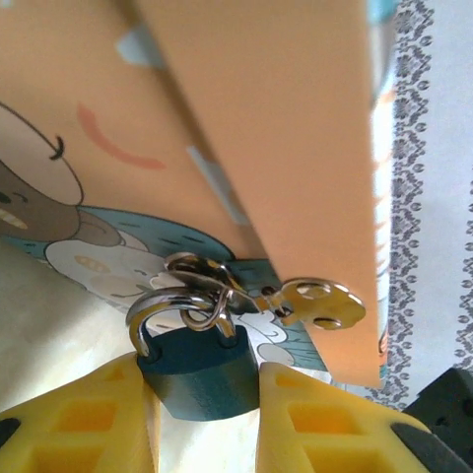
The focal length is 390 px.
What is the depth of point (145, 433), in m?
0.071
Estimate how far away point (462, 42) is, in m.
0.529
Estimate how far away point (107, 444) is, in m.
0.058
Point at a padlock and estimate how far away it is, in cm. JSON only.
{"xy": [200, 369], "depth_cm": 7.9}
